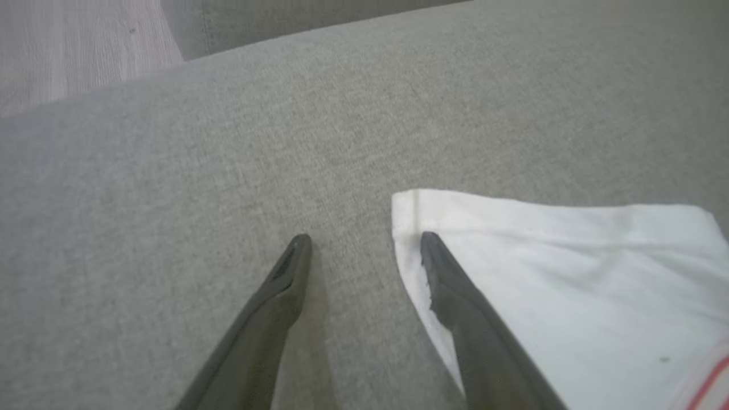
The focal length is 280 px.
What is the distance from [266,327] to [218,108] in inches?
3.97

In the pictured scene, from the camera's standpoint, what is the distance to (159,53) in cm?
52.7

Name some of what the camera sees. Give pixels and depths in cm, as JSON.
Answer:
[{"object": "white sleeve", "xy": [569, 274], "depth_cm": 10.3}]

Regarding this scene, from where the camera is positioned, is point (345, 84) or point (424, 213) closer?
point (424, 213)

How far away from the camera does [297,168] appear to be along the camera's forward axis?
0.113 metres

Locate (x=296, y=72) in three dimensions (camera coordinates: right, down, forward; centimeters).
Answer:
(-3.3, -6.9, 13.2)

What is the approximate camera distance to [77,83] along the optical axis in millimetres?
498

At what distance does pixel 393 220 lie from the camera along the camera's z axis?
10.4 cm

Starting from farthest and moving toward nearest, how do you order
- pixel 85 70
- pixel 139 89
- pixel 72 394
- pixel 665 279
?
pixel 85 70 > pixel 139 89 > pixel 665 279 > pixel 72 394

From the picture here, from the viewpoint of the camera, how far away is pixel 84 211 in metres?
0.099

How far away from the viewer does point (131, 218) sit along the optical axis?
100mm

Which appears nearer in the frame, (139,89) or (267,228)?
(267,228)

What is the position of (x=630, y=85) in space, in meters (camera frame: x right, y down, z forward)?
(0.146, -0.073, 0.145)

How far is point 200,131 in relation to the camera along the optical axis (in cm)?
11.7

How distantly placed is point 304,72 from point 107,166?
3.65 inches

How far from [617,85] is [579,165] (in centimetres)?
6.9

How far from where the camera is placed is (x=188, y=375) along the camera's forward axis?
0.271 feet

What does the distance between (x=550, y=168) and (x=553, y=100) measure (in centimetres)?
4.4
